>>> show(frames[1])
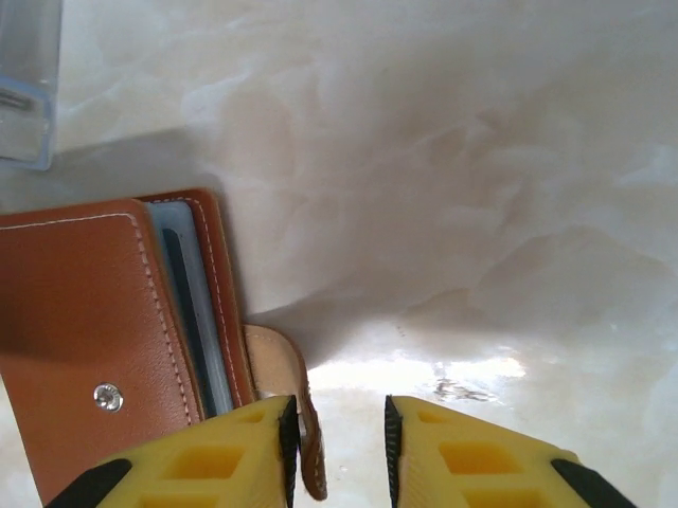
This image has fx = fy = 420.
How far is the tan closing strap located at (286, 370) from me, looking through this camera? 0.123 meters
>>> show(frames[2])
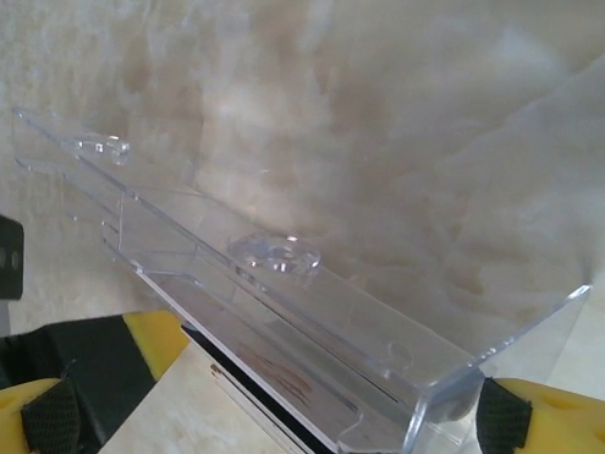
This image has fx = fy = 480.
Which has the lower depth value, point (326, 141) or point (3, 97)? Point (326, 141)
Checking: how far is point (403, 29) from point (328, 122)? 0.047 meters
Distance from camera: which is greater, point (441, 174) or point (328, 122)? Point (328, 122)
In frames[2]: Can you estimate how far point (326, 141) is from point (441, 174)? 0.054 meters
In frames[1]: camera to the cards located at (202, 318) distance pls 0.109 meters
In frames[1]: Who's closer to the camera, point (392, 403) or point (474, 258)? Point (392, 403)
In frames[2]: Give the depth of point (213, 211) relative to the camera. 0.263 meters
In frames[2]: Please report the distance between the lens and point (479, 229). 0.166 meters
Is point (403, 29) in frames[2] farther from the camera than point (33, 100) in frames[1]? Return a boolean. True
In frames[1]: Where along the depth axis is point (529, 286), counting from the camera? 0.107 meters
